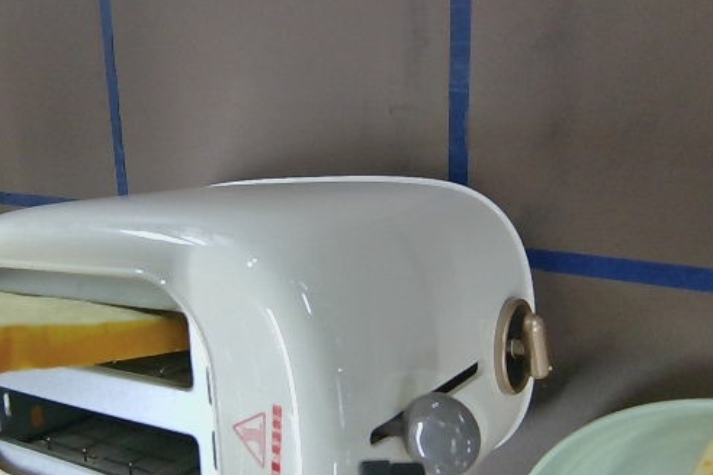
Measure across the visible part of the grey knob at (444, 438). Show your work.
Physical size: about 2.3 cm
Edges: (410, 404), (471, 464)
Apparent size = sqrt((471 - 410)^2 + (464 - 404)^2) = 86 px
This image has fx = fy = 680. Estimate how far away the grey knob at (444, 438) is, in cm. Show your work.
Depth = focal length * physical size / apparent size = 680 * 2.3 / 86 = 18.2 cm
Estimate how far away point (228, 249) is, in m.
0.197
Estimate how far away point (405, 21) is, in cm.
32.1
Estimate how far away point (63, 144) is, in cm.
48.6
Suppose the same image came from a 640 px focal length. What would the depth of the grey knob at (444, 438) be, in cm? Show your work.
Depth = focal length * physical size / apparent size = 640 * 2.3 / 86 = 17.1 cm
